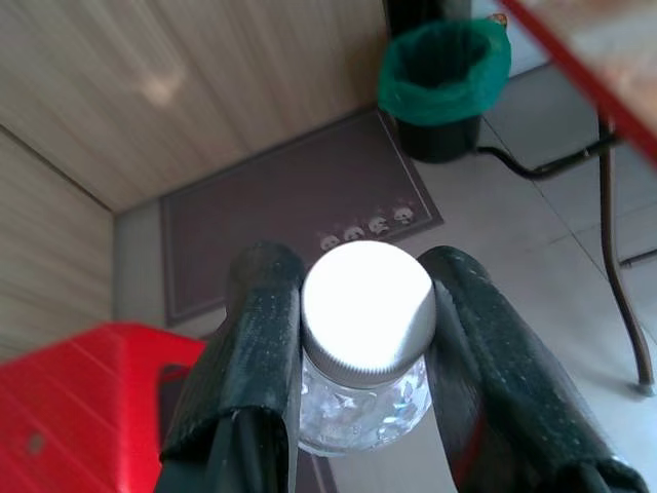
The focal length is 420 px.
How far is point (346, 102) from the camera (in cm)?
116.0
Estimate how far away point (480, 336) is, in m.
0.065
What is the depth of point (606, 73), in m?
0.220
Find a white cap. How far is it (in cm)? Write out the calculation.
Location: (368, 300)
Opposite edges: (369, 241), (369, 386)
Apparent span = 386 - 241 = 145 px
Physical span: about 2.9 cm
Distance = focal length * physical span / apparent span = 420 * 2.9 / 145 = 8.4 cm
